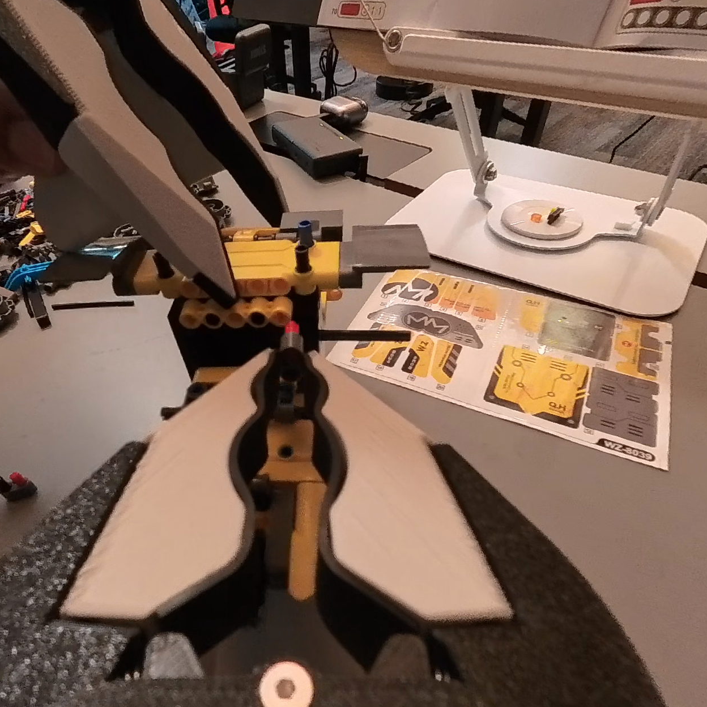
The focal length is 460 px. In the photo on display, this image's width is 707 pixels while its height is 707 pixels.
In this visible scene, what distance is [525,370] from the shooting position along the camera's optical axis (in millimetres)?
300

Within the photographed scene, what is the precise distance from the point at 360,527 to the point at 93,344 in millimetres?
301

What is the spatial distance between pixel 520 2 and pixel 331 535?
0.306 meters

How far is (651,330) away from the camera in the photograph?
0.330m

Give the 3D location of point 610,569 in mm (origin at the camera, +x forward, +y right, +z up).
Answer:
(207, 111, -97)

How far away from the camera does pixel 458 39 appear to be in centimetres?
29.1

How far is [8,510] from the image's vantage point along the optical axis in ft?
0.686

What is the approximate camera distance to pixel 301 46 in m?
2.352

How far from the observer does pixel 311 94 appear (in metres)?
2.496

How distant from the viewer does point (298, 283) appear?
0.516 ft

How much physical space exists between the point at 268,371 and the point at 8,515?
0.642 ft

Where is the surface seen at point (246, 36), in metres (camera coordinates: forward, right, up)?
(0.617, -0.144, 0.397)

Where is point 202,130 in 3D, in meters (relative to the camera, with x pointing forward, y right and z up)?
(0.192, -0.064, 0.090)

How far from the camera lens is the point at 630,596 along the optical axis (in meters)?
0.198

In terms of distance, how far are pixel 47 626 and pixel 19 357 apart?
0.313 metres

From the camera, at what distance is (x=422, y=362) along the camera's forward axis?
30.2 centimetres

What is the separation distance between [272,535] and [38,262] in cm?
37.0
